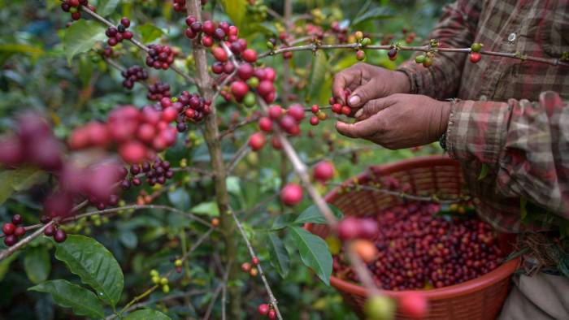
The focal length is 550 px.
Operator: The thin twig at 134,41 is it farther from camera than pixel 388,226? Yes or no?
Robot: no
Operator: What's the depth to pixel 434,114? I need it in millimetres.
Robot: 854 millimetres
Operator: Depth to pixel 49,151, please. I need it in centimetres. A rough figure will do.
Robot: 56 centimetres
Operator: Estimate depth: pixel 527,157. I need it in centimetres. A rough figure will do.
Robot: 76 centimetres
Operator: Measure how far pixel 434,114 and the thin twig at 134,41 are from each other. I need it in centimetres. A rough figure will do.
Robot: 50 centimetres
